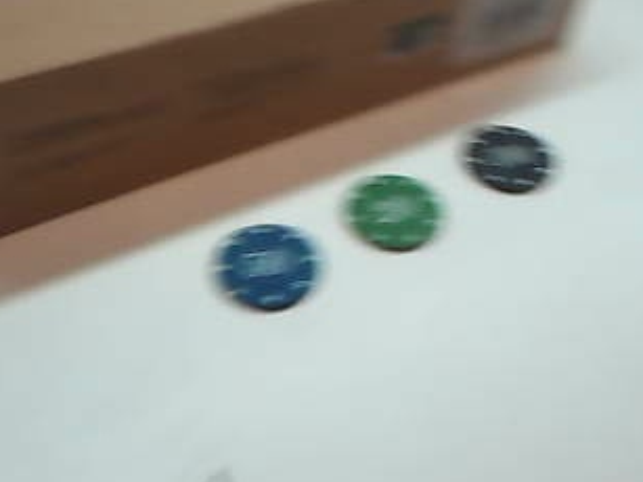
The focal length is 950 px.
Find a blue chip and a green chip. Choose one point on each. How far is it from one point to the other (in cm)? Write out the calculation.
Blue chip: pixel (269, 263), depth ≈ 34.2 cm
Green chip: pixel (394, 208), depth ≈ 36.8 cm
Gap in the image plane ≈ 5.1 cm
Depth gap = 36.8 − 34.2 = 2.6 cm
Straight-line distance = √(gap in the image plane² + depth gap²) = √(5.1² + 2.6²) = 5.7 cm
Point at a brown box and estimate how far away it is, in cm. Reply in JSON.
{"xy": [239, 40], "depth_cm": 34.5}
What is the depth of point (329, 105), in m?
0.39
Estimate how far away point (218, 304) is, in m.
0.33
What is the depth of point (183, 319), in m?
0.32
